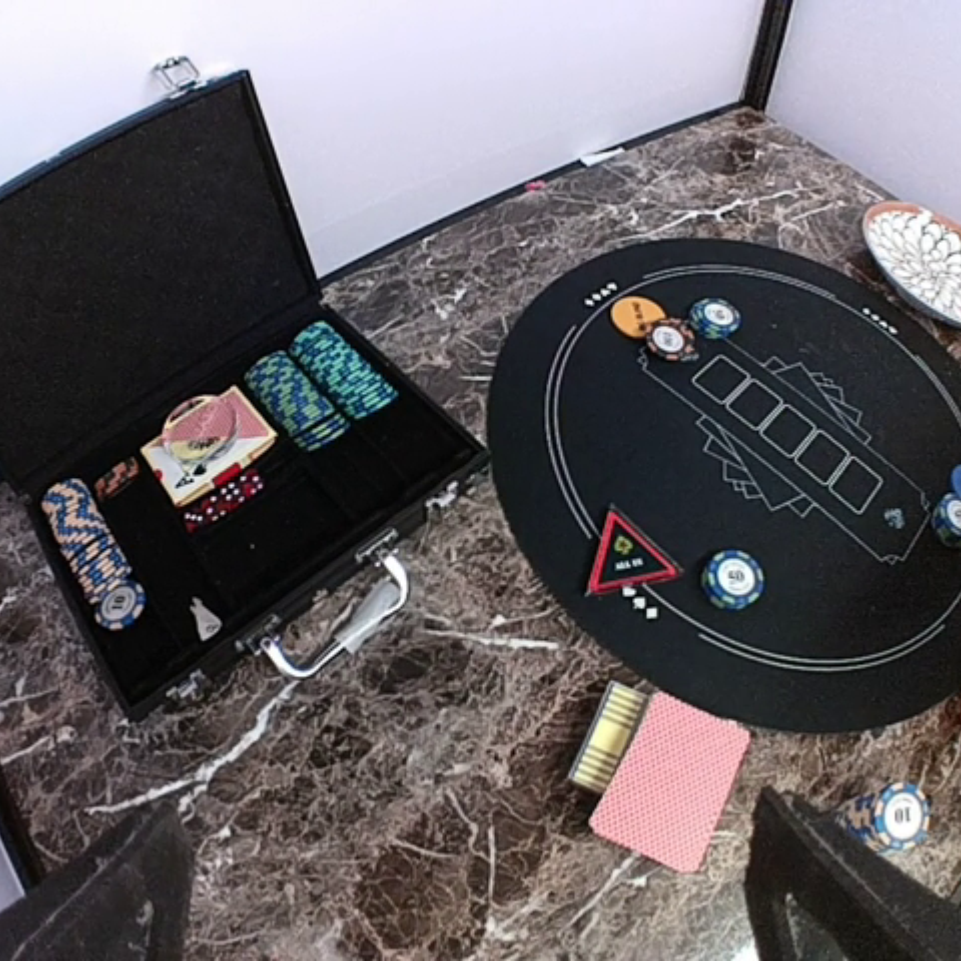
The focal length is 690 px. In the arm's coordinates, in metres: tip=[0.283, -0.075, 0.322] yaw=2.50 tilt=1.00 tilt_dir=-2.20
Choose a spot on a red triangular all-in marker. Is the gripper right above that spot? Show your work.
Red triangular all-in marker: at (627, 559)
Spot straight below the gripper: (473, 875)
Error right in the picture: about 0.107 m
Error up in the picture: about 0.200 m
Picture right, in the arm's axes = (cos(yaw), sin(yaw)) = (cos(2.50), sin(2.50)) = (-0.801, 0.598)
Picture up, in the arm's axes = (-sin(yaw), cos(yaw)) = (-0.598, -0.801)
Move = error right * picture right + error up * picture up = 0.107 * (-0.801, 0.598) + 0.200 * (-0.598, -0.801) = (-0.205, -0.096) m
Goal = tip + move = (0.283, -0.075) + (-0.205, -0.096) = (0.078, -0.171) m
Length of the move = sqrt((-0.205)^2 + (-0.096)^2) = 0.226 m
Lined up (within 0.02 m)? 0.226 >= 0.02, so no
